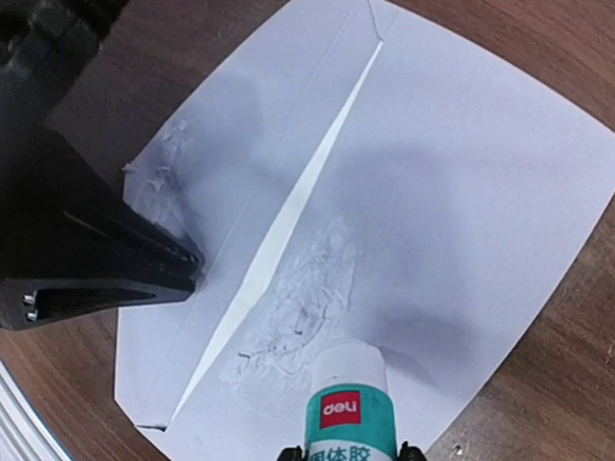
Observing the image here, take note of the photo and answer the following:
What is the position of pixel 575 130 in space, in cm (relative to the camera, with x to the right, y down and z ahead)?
(8.8, -3.4, 11.3)

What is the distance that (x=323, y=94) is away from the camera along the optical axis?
143mm

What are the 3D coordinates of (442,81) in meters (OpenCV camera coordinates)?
(0.045, -0.051, 0.129)

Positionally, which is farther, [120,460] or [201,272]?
[120,460]

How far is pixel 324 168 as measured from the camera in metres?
0.144

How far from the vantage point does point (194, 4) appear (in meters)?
0.166

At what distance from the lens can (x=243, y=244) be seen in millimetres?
155

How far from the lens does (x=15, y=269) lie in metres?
0.097

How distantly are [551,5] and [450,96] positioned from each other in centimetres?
5.4

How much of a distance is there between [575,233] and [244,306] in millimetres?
122

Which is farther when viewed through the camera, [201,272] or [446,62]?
[201,272]

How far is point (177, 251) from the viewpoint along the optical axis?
15.2 cm

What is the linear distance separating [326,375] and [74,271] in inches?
3.23

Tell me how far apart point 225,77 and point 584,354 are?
17.1 centimetres

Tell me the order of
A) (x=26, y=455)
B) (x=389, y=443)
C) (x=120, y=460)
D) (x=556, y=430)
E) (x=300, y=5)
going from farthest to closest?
(x=26, y=455) → (x=120, y=460) → (x=300, y=5) → (x=556, y=430) → (x=389, y=443)

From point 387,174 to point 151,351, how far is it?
130 millimetres

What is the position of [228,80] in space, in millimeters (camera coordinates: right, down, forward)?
(-32, -60, 157)

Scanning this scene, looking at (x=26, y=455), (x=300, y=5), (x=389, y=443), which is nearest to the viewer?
(x=389, y=443)

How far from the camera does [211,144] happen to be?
16.0 centimetres

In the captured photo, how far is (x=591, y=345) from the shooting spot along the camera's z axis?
112 millimetres

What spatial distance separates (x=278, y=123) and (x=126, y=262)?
74 mm

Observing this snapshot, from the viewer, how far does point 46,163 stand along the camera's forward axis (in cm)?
11.4

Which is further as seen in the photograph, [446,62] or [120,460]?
[120,460]
